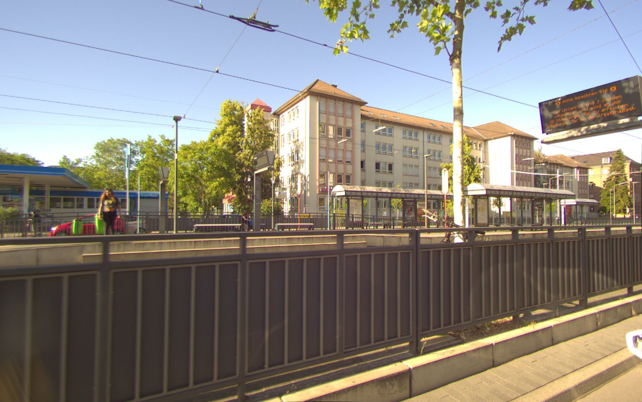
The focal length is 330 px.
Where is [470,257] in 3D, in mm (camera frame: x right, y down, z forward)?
(1366, 485, 3059)

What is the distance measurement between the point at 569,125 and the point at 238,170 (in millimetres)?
40575

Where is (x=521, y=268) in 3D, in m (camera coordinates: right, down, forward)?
(2.10, 0.66, 3.48)

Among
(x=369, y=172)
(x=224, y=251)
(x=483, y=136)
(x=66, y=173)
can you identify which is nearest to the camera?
(x=224, y=251)

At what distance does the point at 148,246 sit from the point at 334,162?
124 ft

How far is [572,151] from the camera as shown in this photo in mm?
42767

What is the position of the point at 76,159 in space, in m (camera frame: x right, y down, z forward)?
(-52.99, -8.97, 70.70)

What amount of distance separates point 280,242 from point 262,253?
123 centimetres

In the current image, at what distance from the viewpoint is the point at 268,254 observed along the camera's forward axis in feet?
35.3

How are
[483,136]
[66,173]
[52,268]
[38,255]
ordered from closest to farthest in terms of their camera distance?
[52,268], [38,255], [66,173], [483,136]

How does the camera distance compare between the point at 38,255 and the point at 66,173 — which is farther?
the point at 66,173

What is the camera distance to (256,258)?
10.1 metres

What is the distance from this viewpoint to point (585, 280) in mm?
4199

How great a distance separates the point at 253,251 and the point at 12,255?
6450 mm

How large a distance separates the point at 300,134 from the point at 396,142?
21.4m

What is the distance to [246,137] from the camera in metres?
46.1

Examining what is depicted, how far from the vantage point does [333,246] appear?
43.3 feet

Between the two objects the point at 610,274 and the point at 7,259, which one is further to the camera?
the point at 7,259

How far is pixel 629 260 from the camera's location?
4.82 meters

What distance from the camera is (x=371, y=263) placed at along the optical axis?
910 cm

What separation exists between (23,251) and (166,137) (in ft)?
247

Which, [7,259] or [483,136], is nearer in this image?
[7,259]

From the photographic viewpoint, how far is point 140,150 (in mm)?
77447
